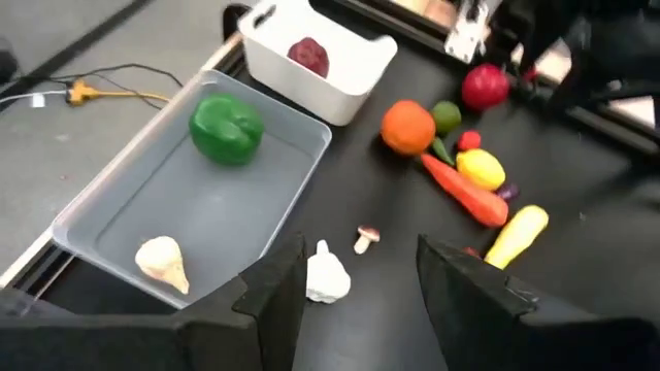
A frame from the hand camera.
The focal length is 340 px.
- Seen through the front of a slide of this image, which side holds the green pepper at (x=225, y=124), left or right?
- left
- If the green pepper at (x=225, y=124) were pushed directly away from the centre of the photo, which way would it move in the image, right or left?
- left
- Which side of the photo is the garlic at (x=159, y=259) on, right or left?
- left
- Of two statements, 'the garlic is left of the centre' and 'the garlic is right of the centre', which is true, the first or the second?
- the first
